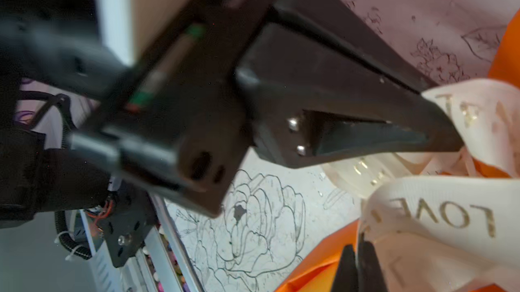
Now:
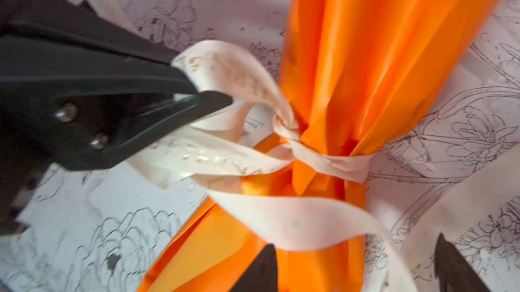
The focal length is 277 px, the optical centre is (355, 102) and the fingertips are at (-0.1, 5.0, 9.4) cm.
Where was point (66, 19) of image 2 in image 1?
[324, 12]
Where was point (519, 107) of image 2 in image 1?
out of view
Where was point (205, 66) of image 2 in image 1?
[484, 122]
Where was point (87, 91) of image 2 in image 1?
[332, 109]
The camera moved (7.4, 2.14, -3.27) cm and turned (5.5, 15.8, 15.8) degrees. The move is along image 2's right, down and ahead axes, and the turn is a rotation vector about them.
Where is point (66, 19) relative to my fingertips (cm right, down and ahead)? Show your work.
In image 1: (324, 12)
Lens distortion: small
With the camera's turn undone = (324, 12) rotated by (-5.5, -15.8, -15.8) degrees = (223, 58)
Disparity in x = 223 - 66 = 157 px
Pixels from centre = 223 - 355 = -132 px
Depth = (focal length * move right - pixels from centre * move ahead) / disparity = (277 * 7.4 - (-132) * (-3.27)) / 157 = (2049.8 - 431.64) / 157 = 1618.16 / 157 = 10.3 cm
Right of the camera ~ -10.8 cm
Down from the camera ~ -2.9 cm
From the fingertips = (right, down, depth) - fingertips = (-10.8, -2.9, 10.3) - (-0.1, 5.0, 9.4) = (-10.7, -7.9, 0.9) cm
Between the fingers? no
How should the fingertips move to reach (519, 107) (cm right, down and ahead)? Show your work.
In image 1: out of view, so can't triangulate
Depth by eye ~ 18.7 cm
Right of the camera = (x - centre x) * depth / focal length = (519 - 355) * 18.7 / 277 = 11.1 cm
Down from the camera = (y - centre y) * depth / focal length = (107 - 102) * 18.7 / 277 = 0.3 cm
From the fingertips = (right, down, depth) - fingertips = (11.1, 0.3, 18.7) - (-0.1, 5.0, 9.4) = (11.2, -4.7, 9.3) cm
Between the fingers? no
